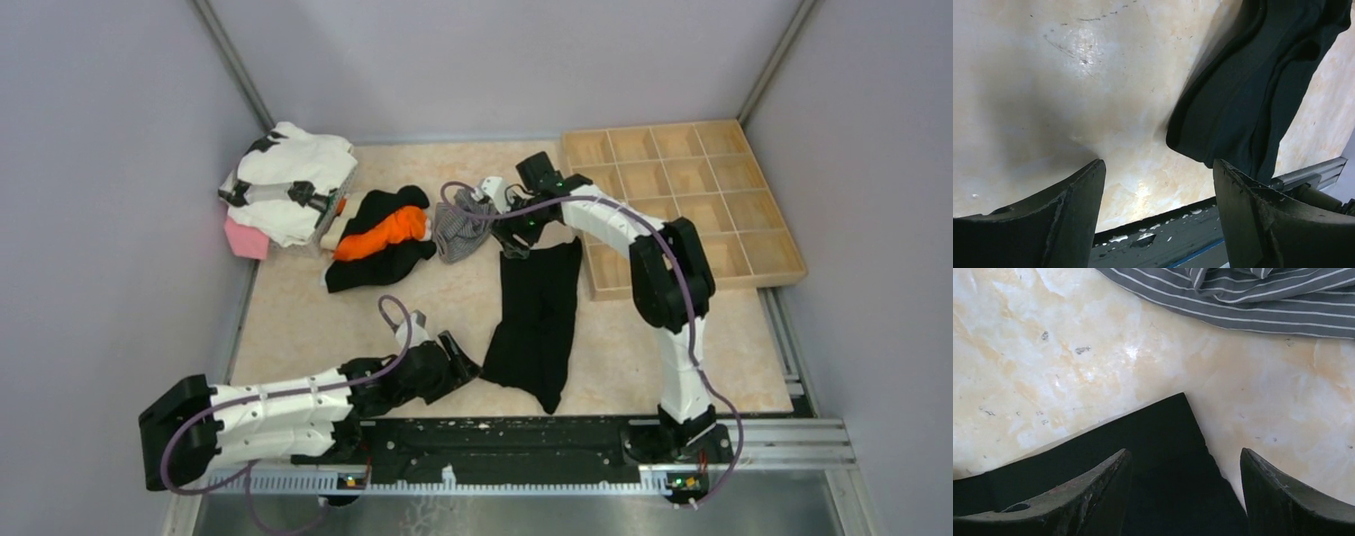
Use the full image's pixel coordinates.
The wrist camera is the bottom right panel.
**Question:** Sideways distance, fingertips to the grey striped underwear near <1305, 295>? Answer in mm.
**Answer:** right 69 mm

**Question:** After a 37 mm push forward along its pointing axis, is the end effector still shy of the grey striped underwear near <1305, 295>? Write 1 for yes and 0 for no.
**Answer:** 1

